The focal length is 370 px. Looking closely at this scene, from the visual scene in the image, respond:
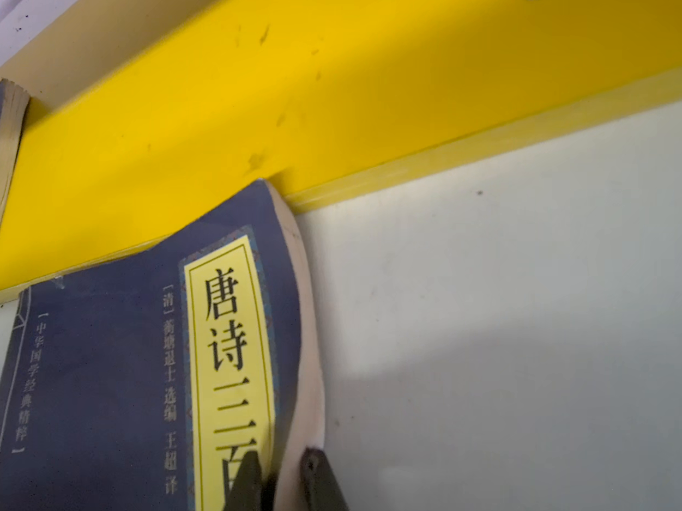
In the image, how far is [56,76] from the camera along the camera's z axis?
8.32 inches

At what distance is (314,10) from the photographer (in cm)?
13.2

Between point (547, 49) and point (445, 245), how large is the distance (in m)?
0.049

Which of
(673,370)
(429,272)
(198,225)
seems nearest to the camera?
(673,370)

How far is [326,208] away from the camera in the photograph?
0.117m

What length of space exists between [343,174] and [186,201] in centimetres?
6.2

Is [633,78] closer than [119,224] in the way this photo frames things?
Yes

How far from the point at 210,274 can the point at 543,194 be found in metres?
0.095

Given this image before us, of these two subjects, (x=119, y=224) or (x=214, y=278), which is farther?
(x=119, y=224)

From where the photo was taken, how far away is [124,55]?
0.181m

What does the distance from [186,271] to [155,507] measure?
6.9 cm

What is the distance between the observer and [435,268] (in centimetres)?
10.1

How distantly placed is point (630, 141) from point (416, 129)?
0.046 m

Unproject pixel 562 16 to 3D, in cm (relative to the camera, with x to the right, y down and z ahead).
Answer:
(5.1, -5.3, 9.9)

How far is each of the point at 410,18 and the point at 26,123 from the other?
0.808ft

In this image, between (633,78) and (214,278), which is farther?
(214,278)

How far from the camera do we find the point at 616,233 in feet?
0.295

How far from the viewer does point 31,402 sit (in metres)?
0.133

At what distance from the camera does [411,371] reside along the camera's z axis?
96 mm

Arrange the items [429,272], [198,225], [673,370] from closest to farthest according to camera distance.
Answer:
[673,370] → [429,272] → [198,225]

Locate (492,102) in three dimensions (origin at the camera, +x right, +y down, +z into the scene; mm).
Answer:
(36, -35, 99)

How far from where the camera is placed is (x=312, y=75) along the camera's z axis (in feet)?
0.407

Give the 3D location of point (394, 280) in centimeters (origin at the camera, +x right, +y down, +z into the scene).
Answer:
(1.4, 0.6, 10.4)
